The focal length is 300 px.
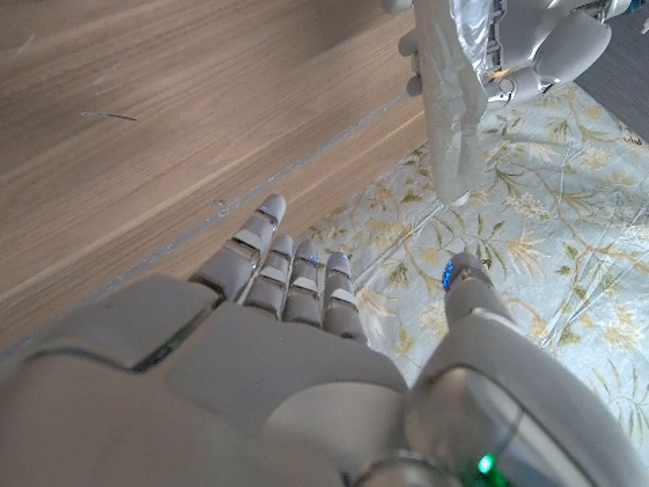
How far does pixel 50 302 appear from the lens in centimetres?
33.4

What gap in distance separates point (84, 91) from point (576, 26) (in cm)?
36.0

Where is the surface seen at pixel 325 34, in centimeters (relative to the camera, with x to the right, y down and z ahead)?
(0.1, -20.1, 32.1)

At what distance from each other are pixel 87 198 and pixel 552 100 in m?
1.09

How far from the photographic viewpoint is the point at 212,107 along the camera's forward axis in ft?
0.96

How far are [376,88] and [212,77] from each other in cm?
28.0

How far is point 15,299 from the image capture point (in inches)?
11.79

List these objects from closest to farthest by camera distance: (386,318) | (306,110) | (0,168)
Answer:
(0,168) → (306,110) → (386,318)

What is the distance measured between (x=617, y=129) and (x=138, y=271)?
118.3 centimetres

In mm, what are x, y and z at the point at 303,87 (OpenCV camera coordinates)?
(-24, -168, 356)

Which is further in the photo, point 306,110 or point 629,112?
point 629,112

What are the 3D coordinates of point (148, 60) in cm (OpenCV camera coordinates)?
(-12.8, -12.3, 22.6)

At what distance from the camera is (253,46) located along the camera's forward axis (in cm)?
27.5

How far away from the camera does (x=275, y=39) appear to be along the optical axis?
0.28 metres

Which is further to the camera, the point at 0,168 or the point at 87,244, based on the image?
the point at 87,244

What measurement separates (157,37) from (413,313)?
1.843ft

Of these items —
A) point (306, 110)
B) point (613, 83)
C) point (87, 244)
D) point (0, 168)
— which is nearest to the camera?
point (0, 168)

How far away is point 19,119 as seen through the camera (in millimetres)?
200

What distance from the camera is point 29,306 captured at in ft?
1.04

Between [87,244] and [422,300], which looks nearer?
[87,244]

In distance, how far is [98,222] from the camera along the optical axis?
29.9cm

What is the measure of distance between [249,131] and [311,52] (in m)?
0.10

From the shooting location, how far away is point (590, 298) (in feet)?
2.06
